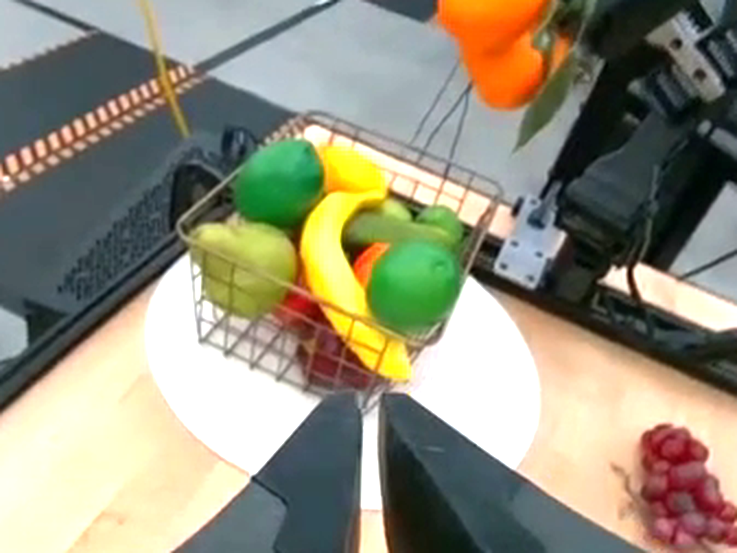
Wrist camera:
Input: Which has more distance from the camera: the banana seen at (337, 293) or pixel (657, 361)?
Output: pixel (657, 361)
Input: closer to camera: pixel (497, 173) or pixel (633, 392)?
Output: pixel (633, 392)
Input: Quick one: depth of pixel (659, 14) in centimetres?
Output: 36.2 cm
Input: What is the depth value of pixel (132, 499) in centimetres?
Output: 48.7 cm
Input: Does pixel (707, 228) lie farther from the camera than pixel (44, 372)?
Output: yes
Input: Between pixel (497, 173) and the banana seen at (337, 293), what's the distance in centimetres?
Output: 240.5 cm
